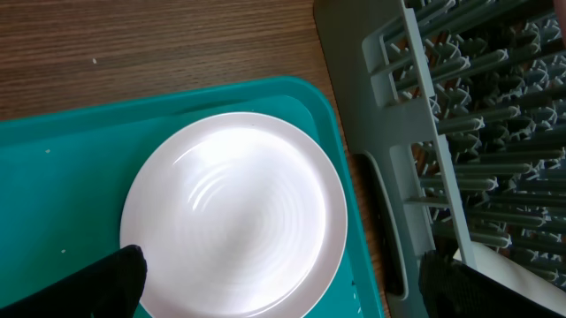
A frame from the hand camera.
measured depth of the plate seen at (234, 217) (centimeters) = 24.7
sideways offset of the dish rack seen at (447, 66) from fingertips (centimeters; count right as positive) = +14.0
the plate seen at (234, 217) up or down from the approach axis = down
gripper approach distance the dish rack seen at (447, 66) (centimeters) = 18.4
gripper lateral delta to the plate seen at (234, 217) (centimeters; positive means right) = -4.2
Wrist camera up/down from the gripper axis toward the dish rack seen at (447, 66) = up
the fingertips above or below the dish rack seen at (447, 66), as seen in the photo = below
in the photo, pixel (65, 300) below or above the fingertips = below
